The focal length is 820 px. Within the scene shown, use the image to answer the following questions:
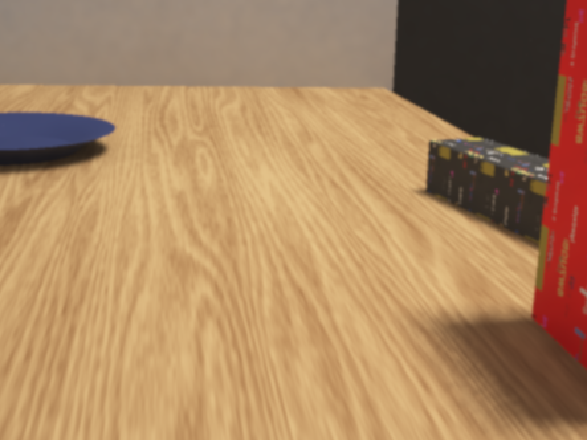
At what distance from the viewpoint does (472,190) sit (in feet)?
1.758

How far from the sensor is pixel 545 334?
0.357m

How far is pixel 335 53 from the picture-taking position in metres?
1.101

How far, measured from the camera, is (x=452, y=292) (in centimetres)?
40.3

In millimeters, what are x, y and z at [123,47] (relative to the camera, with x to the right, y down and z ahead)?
(-215, -220, 1060)

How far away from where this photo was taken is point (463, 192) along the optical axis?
54.6 cm

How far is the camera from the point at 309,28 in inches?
42.79

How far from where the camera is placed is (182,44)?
1.069 metres

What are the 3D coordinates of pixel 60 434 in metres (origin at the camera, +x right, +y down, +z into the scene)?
(-0.077, 0.071, 0.276)

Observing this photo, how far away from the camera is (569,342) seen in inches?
13.27

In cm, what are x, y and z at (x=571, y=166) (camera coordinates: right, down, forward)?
(11.4, -2.2, 33.2)

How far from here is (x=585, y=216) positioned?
0.322 metres
